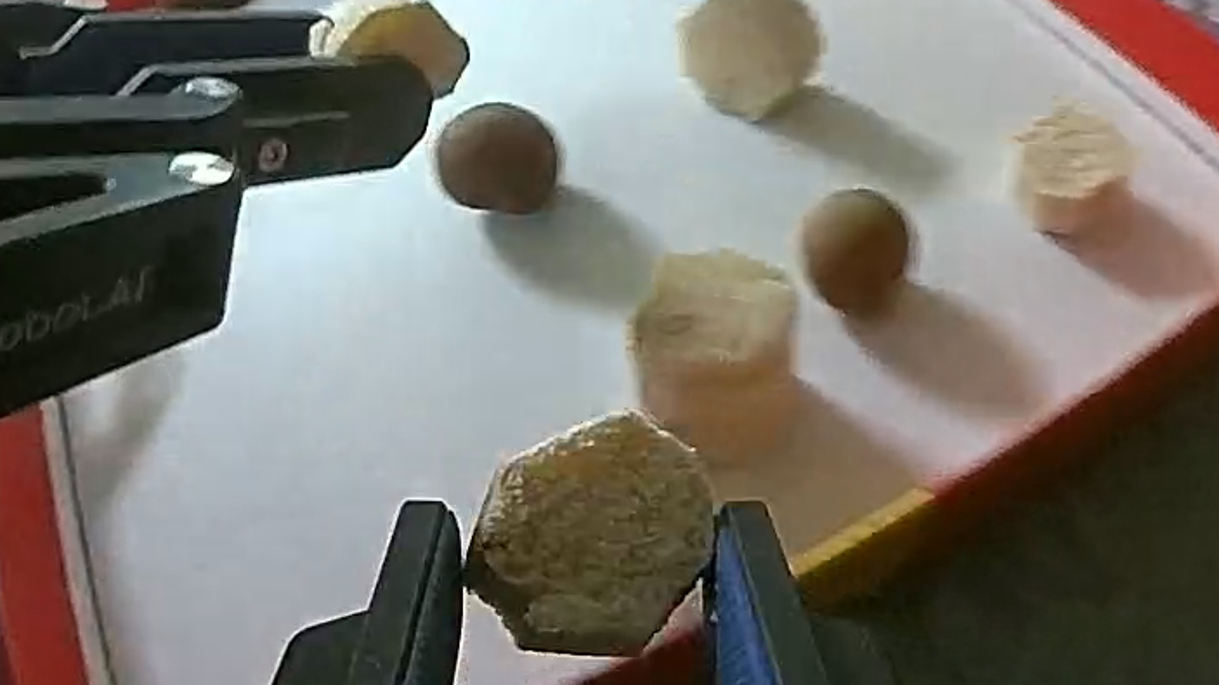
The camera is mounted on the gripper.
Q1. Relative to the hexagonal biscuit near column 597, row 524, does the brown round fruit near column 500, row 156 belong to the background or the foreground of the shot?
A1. the background

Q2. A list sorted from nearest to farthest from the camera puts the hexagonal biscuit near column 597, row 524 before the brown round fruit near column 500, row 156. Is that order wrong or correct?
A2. correct

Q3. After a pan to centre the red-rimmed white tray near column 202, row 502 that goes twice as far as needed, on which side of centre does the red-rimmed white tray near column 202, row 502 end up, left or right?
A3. right

